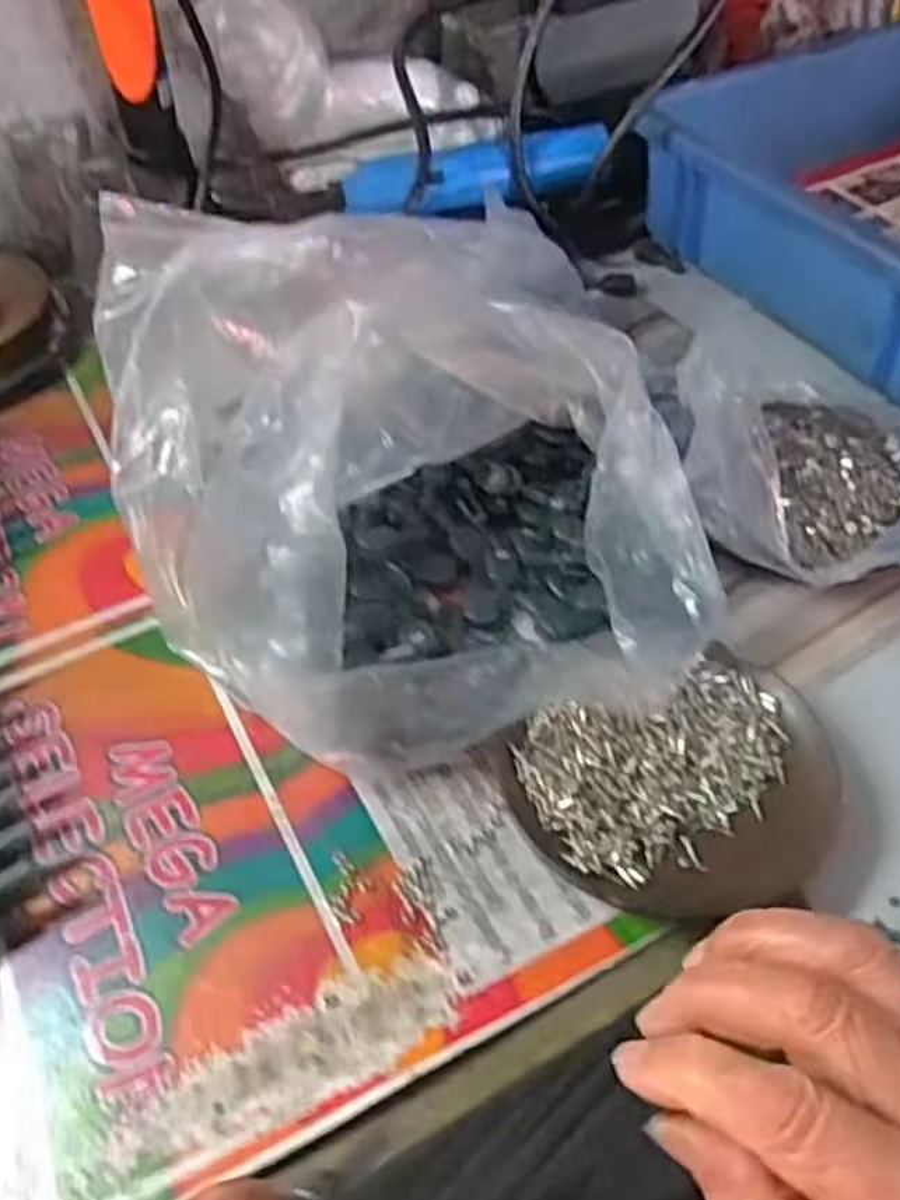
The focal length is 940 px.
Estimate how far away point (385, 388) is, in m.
0.366
